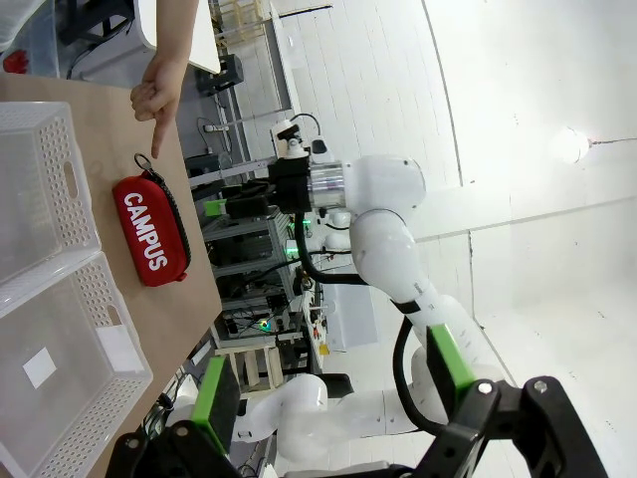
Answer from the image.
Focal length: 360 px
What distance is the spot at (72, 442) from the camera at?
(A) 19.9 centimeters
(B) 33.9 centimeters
(B) 33.9 centimeters
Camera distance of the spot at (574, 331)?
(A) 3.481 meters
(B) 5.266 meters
(A) 3.481 meters
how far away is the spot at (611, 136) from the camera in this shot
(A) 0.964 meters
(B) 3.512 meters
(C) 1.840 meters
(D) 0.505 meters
(B) 3.512 meters
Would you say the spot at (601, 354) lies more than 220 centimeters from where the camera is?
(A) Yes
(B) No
(A) Yes
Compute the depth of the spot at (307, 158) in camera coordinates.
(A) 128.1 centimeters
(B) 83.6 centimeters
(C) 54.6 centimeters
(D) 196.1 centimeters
(C) 54.6 centimeters
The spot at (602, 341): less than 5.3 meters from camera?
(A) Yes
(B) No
(A) Yes
